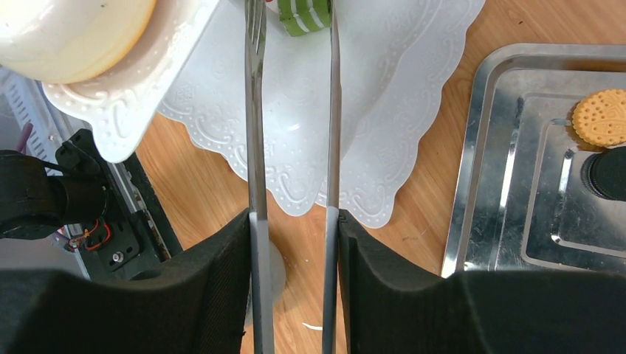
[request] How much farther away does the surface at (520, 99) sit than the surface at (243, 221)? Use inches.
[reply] 6.6 inches.
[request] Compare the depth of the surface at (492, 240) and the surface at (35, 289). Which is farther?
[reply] The surface at (492, 240).
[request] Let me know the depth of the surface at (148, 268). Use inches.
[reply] 16.2 inches.
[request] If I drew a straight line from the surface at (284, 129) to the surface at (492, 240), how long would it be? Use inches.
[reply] 8.8 inches.
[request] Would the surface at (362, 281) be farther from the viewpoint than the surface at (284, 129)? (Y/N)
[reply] N.
